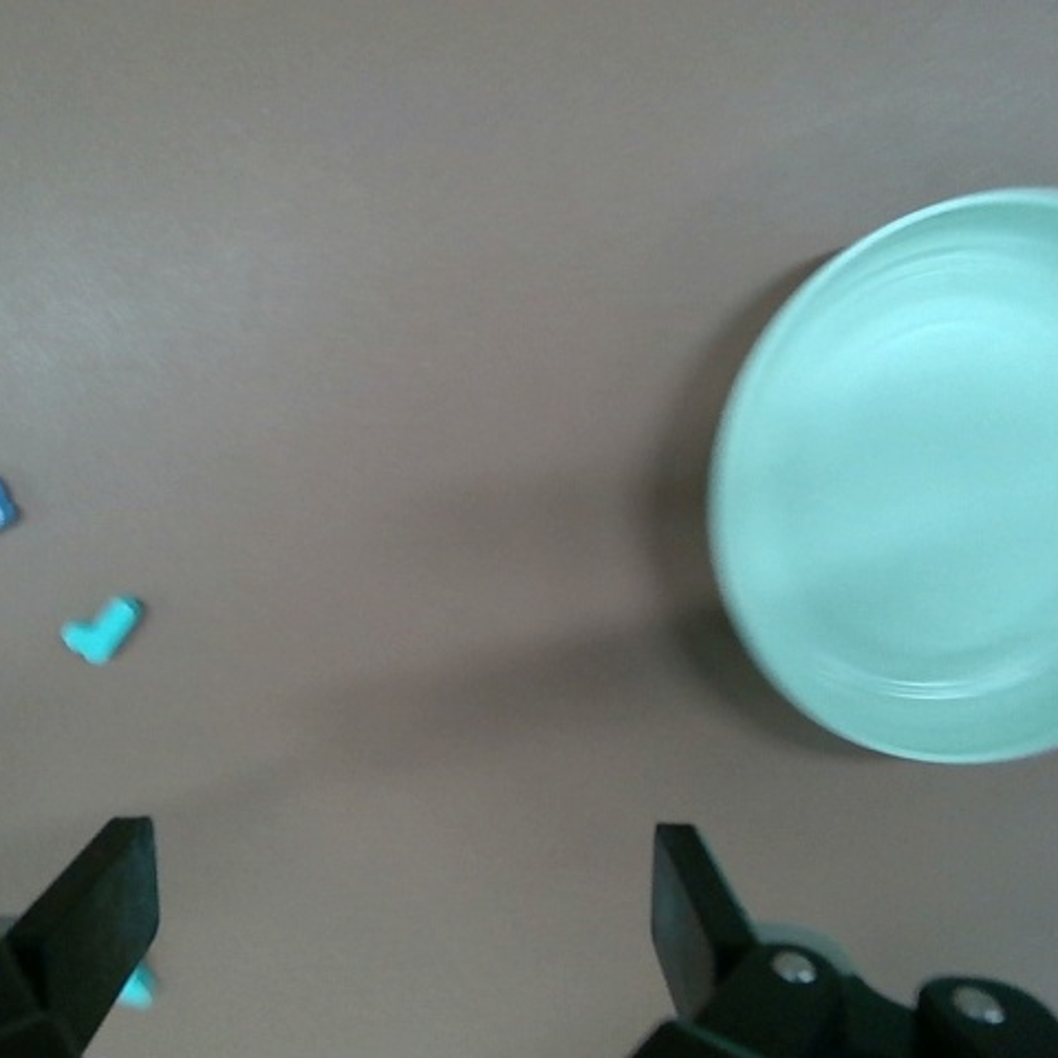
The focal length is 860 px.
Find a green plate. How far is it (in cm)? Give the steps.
Location: (940, 457)
Edges: (938, 206), (938, 761)
Size in the image = 761 - 206 = 555 px
Actual size ≈ 19.6 cm
Depth = focal length · actual size / size in the image = 860 · 19.6 / 555 = 30.4 cm
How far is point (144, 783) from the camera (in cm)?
31.8
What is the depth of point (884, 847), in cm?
33.9
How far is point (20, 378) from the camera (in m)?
0.29
